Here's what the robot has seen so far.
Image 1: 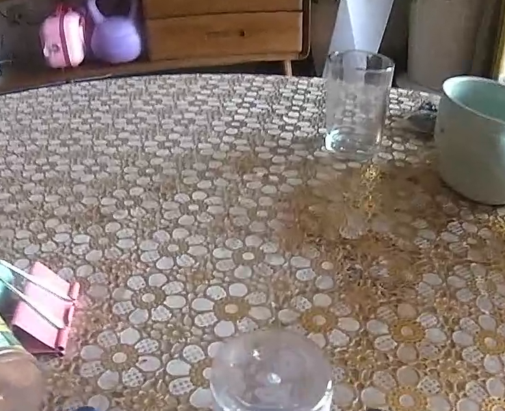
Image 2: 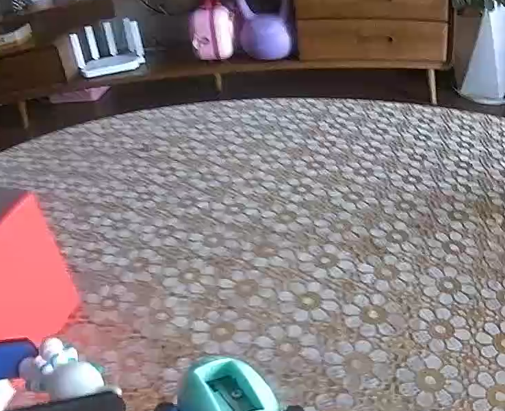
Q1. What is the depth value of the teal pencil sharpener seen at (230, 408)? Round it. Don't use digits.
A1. Thirteen centimetres.

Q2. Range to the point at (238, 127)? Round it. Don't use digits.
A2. Sixty centimetres.

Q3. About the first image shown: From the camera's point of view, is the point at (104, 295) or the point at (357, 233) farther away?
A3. The point at (357, 233).

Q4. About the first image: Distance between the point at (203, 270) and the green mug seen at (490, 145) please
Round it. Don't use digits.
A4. Twenty-one centimetres.

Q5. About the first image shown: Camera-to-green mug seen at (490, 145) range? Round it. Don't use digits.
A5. Thirty-two centimetres.

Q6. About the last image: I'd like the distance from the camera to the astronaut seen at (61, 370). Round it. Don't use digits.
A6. Twenty centimetres.

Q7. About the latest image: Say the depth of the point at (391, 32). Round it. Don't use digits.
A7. One hundred fifty-eight centimetres.

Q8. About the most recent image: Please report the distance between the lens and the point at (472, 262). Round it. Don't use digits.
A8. Thirty-eight centimetres.

